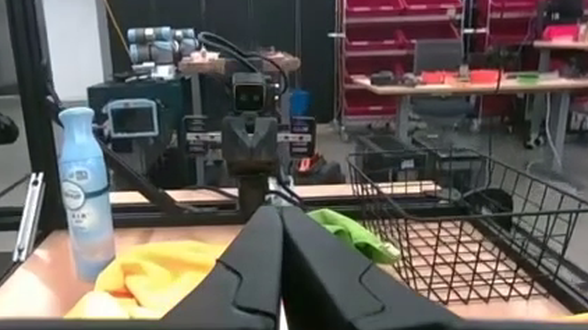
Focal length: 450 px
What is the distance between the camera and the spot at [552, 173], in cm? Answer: Roughly 352.2 centimetres.
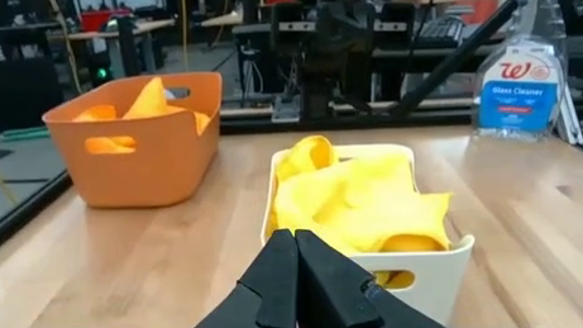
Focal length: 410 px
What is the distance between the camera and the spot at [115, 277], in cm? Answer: Roughly 36.5 centimetres.
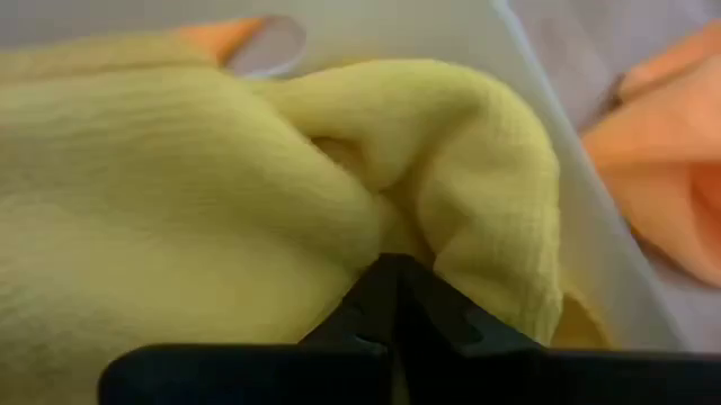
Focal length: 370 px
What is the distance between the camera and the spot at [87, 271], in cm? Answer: Roughly 7.7 centimetres.
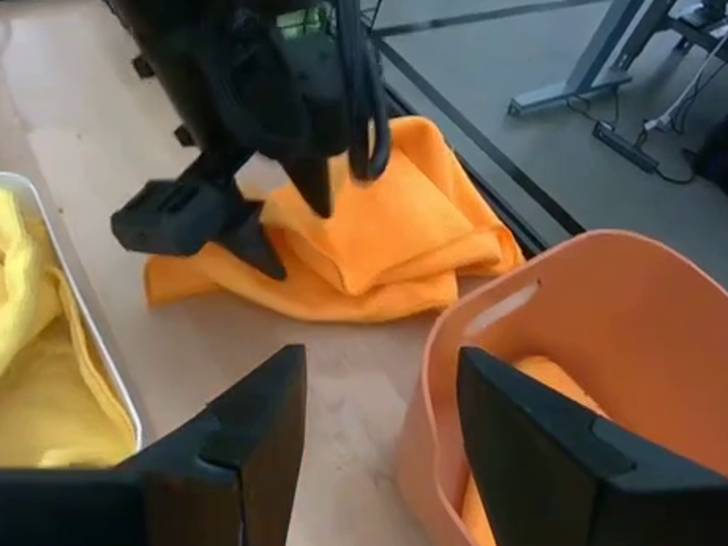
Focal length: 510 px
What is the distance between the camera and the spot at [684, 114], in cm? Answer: Roughly 231.7 centimetres.
